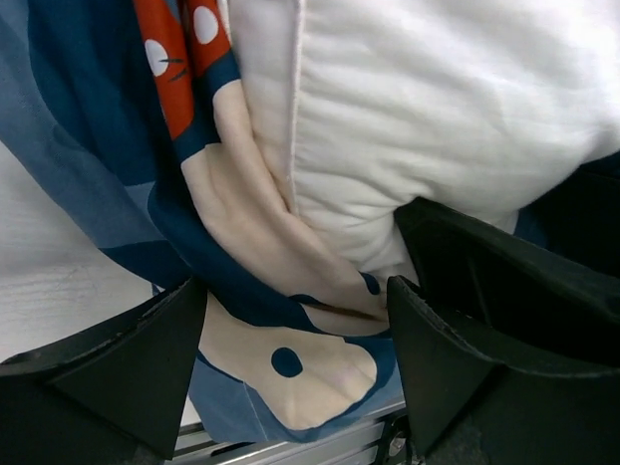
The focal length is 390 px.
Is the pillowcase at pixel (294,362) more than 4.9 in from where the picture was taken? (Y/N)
Y

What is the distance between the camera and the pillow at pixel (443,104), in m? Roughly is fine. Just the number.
0.10

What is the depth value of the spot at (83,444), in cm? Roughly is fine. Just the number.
7

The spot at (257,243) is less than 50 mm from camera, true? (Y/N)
N

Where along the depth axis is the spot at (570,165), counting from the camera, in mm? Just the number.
120

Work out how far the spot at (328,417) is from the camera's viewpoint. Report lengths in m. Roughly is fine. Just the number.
0.20

